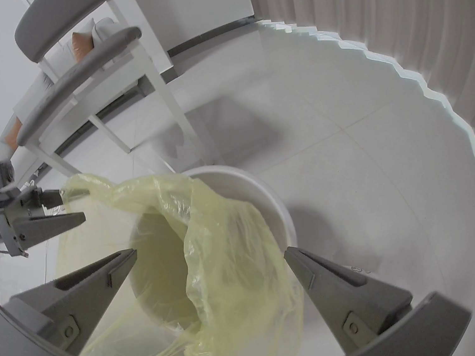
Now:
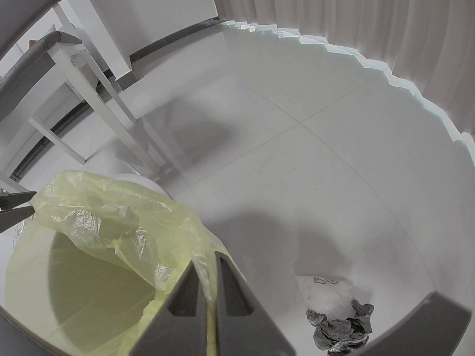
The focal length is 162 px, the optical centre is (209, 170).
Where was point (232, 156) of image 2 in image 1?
[281, 156]
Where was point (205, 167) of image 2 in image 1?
[256, 165]
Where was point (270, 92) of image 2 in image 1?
[314, 97]
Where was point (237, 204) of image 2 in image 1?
[286, 201]
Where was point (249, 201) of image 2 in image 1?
[297, 199]
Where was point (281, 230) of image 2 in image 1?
[324, 226]
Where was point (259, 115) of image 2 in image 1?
[304, 120]
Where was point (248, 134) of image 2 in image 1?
[295, 137]
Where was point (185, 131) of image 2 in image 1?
[234, 130]
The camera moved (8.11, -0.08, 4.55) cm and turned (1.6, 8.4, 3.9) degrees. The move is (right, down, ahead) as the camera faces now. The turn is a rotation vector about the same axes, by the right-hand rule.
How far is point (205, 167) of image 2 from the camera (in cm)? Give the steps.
In image 1: (256, 165)
Lens distortion: small
Without the rotation = (256, 165) rotated by (-1.6, -8.4, -3.9) degrees = (231, 167)
Disparity in x = 231 − 205 = 26 px
Pixels from centre = 231 − 209 = 22 px
Depth = (focal length × move right − pixels from centre × move ahead) ÷ disparity = (162 × 8.11 − 22 × 4.55) ÷ 26 = (1313.82 − 100.1) ÷ 26 = 1213.72 ÷ 26 = 46.7 cm
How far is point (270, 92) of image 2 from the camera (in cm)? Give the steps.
In image 1: (314, 97)
Lens distortion: too large to triangulate
Estimated depth ≈ 56.2 cm
